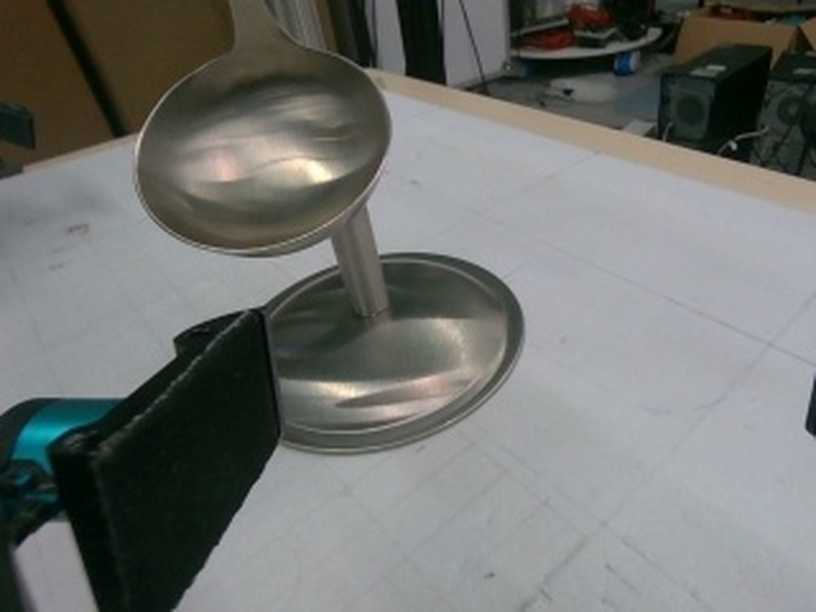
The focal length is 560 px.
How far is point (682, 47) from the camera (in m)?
2.472
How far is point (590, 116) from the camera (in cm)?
234.3
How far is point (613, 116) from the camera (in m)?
2.318
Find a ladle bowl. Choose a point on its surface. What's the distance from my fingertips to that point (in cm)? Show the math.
Where the fingertips would meet: pixel (527, 337), depth ≈ 11.2 cm
Ladle bowl: pixel (261, 159), depth ≈ 22.2 cm
Ahead = object depth − fingertip depth = 22.2 − 11.2 = 11.0 cm
Right of the fingertips ≈ -9.8 cm
Down from the fingertips ≈ -6.5 cm
Distance = √(ahead² + right² + down²) = √(11.0² + (-9.8)² + (-6.5)²) = 16.1 cm
